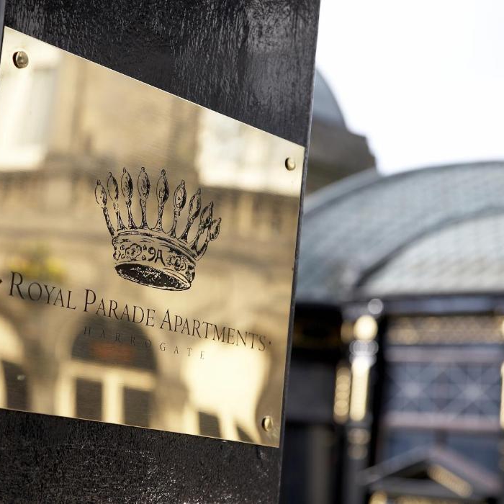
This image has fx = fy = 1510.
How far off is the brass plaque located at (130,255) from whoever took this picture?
Approx. 128.2 centimeters.

